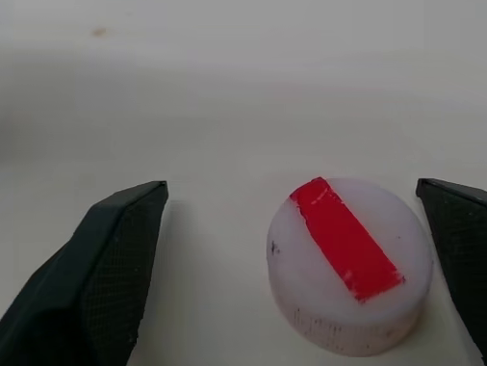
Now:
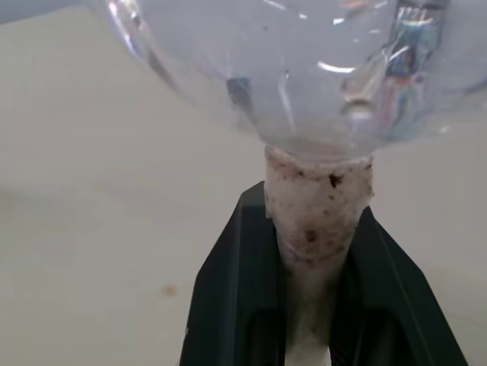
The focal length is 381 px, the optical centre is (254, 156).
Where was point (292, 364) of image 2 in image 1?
out of view
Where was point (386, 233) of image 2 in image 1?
on the gripper
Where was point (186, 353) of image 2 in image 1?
on the gripper
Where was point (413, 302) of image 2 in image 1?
on the gripper
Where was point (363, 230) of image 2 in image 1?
on the gripper
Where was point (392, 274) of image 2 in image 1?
on the gripper
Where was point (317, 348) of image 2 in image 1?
out of view
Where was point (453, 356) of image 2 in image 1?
on the gripper
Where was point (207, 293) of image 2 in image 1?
on the gripper
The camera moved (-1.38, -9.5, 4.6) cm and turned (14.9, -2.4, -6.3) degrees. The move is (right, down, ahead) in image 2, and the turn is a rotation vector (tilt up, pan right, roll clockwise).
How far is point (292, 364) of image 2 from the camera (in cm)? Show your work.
In image 1: out of view, so can't triangulate
Depth ≈ 7.1 cm
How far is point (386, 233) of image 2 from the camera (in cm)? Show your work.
In image 1: it moves with the camera, so can't triangulate
Depth ≈ 7.3 cm
